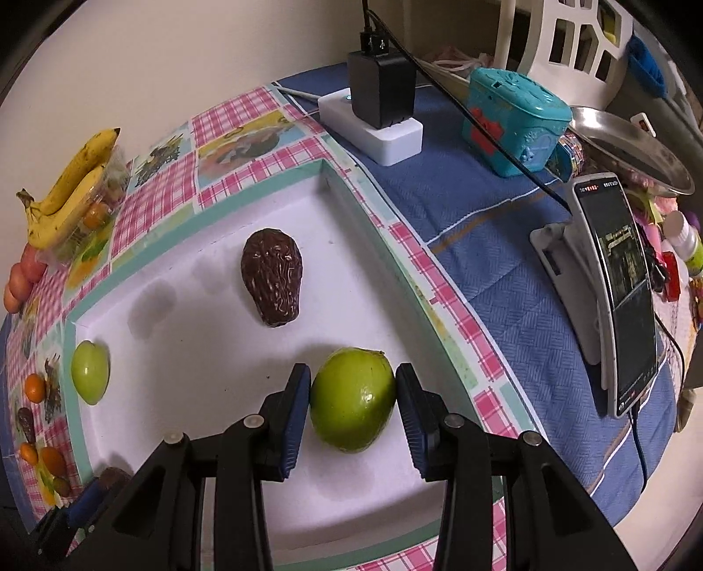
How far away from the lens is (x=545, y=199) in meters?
0.18

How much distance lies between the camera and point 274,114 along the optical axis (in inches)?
10.41

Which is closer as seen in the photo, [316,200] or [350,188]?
[350,188]

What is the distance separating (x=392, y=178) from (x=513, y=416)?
192mm

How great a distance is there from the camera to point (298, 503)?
0.12 m

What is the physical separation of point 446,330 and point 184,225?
19.3 centimetres

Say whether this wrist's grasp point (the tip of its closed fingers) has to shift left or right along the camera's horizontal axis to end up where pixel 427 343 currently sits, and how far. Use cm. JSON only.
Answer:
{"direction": "right", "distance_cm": 3.8}

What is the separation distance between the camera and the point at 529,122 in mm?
135

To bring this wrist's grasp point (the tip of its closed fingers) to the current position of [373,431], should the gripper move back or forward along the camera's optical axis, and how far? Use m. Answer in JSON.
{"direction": "back", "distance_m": 0.027}

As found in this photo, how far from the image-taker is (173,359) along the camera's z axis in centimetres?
15.6

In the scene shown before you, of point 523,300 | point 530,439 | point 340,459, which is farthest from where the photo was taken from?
point 523,300

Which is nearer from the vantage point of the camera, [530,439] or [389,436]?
[530,439]

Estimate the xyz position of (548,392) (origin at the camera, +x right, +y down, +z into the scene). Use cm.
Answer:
(12.2, 5.5, 12.6)

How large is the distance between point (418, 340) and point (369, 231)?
6.7 cm

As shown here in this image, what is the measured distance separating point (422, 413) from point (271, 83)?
47.8 cm

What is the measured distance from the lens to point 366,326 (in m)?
0.15

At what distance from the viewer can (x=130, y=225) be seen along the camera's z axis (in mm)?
211

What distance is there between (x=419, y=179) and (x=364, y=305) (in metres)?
0.12

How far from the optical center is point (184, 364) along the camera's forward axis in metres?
0.15

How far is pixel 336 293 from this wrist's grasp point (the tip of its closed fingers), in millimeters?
54

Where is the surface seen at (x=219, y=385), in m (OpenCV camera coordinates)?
(-0.081, 0.051, 0.147)

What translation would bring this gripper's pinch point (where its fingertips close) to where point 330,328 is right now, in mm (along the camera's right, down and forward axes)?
(-13, -21, 25)

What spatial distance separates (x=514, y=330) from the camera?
0.14 meters

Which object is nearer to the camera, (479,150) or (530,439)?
(530,439)

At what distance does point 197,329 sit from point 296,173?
0.420 ft

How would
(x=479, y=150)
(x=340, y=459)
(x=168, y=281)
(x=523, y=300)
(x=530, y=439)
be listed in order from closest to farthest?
(x=530, y=439) → (x=340, y=459) → (x=523, y=300) → (x=168, y=281) → (x=479, y=150)

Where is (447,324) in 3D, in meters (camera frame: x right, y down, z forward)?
(0.058, 0.013, 0.153)
